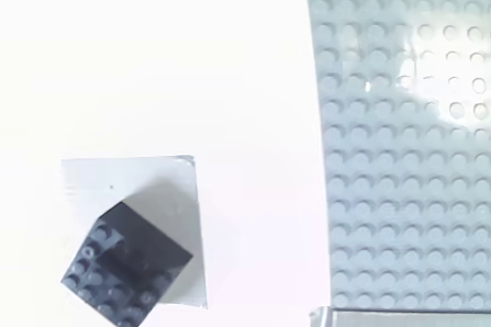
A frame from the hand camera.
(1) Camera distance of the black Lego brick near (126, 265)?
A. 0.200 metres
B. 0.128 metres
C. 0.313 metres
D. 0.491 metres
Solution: A
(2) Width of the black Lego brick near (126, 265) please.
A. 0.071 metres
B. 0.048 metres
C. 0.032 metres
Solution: C
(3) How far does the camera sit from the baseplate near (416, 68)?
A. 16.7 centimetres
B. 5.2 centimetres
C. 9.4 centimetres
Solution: A
